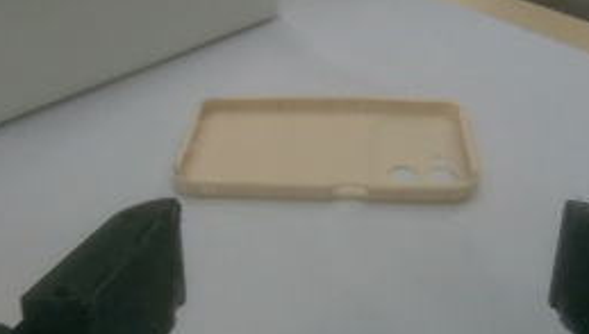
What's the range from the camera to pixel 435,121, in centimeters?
It's roughly 31.0 centimeters from the lens.

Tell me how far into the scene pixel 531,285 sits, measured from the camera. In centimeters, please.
21.8 centimeters, roughly.

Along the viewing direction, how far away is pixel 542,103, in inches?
The camera is 12.6 inches from pixel 542,103.

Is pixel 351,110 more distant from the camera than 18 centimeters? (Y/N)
Y

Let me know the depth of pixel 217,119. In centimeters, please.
The depth is 32.3 centimeters.

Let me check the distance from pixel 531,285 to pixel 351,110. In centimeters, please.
About 15.5 centimeters apart.

